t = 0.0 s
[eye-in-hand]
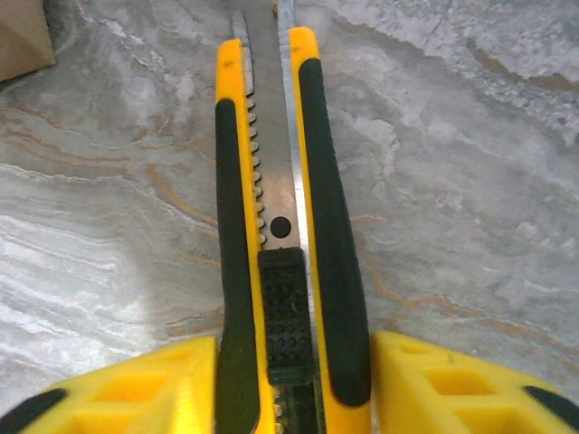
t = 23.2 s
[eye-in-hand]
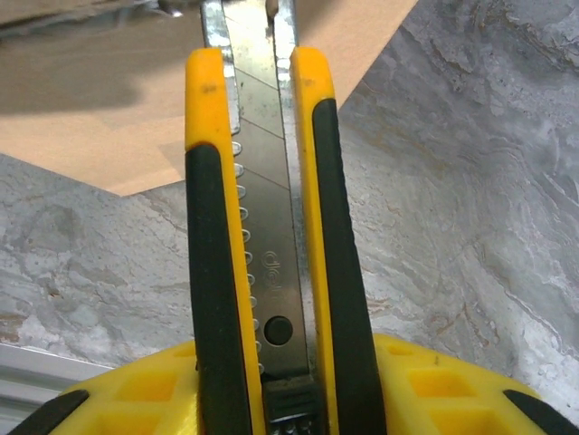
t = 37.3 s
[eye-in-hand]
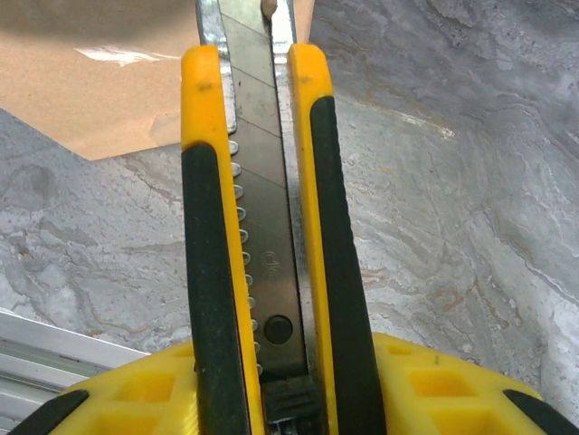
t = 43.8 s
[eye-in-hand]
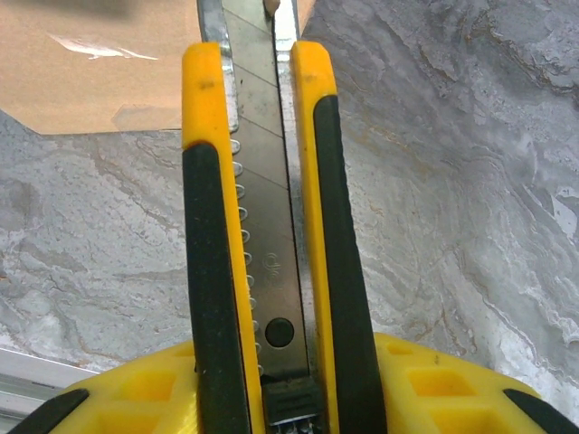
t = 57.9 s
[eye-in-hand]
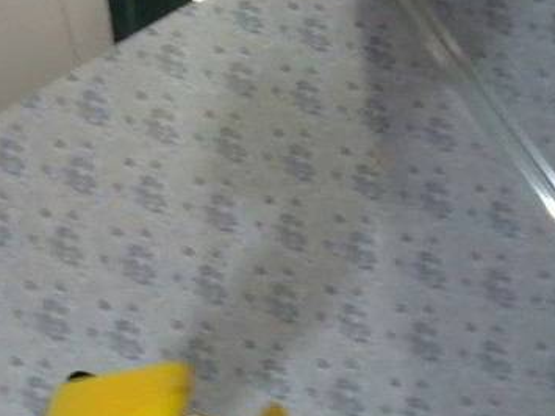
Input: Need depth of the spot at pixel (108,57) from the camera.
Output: About 29.7 in
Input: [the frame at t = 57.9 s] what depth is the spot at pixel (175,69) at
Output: About 30.2 in
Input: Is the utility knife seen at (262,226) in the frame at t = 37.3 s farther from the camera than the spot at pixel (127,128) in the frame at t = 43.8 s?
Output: No
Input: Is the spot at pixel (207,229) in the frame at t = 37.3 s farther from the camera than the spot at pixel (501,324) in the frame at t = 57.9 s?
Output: No
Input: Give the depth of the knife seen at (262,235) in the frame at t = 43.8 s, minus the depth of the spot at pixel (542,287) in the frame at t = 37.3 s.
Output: -5.8 in
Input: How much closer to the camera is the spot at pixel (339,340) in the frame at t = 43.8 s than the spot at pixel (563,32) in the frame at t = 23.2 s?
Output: 8.8 in
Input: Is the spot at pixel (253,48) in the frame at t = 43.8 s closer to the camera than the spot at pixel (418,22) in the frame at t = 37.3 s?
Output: Yes
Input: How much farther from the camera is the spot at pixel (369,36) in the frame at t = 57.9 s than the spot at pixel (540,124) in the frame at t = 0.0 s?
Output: 28.4 in
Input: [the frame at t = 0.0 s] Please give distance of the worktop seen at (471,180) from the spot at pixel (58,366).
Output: About 5.2 in
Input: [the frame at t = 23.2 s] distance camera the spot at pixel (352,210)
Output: About 9.8 in
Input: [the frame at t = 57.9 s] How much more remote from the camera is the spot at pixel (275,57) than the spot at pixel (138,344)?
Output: About 4.9 in
